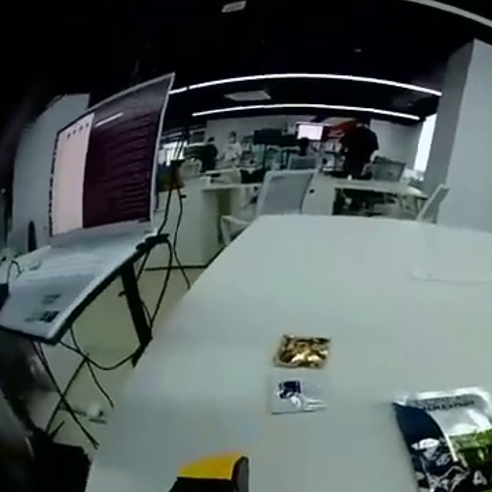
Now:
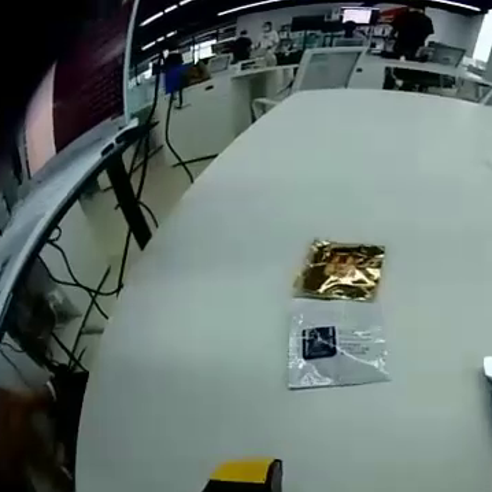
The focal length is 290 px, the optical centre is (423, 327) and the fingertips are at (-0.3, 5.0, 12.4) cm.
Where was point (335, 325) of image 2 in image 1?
[299, 380]
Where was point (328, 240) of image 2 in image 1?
[292, 335]
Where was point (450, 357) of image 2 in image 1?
[373, 396]
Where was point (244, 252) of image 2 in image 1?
[236, 340]
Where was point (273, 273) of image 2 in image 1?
[257, 353]
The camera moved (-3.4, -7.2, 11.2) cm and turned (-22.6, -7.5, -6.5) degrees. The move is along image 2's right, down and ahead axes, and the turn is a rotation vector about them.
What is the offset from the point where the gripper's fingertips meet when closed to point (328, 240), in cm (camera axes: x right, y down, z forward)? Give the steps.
Match in image 1: (292, 335)
Lens distortion: too large to triangulate
Depth ≈ 23.5 cm
Right of the camera ≈ -8.3 cm
Down from the camera ≈ -7.5 cm
From the fingertips = (right, down, depth) - fingertips = (-8.3, -7.5, 23.5) - (-0.3, 5.0, 12.4) = (-8.0, -12.5, 11.1) cm
Is that point where the fingertips would close? no
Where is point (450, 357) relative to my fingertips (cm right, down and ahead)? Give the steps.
Match in image 1: (373, 396)
Lens distortion: small
With the camera's turn undone = (373, 396) rotated by (22.6, 7.5, 6.5) degrees = (411, 276)
Disparity in y = 276 - 357 = -81 px
Pixels from centre = 276 - 327 = -51 px
Depth = (focal length × move down - pixels from centre × move ahead) / disparity = (290 × (-7.2) - (-51) × 11.2) / (-81) = (-2088 - (-571.2)) / (-81) = -1516.8 / (-81) = 18.7 cm
Right of the camera = (x - centre x) × depth / focal length = (450 - 423) × 18.7 / 290 = 1.7 cm
Down from the camera = (y - centre y) × depth / focal length = (357 - 327) × 18.7 / 290 = 1.9 cm
From the fingertips = (right, down, depth) - fingertips = (1.7, 1.9, 18.7) - (-0.3, 5.0, 12.4) = (2.0, -3.1, 6.3) cm
Is that point where the fingertips would close? no
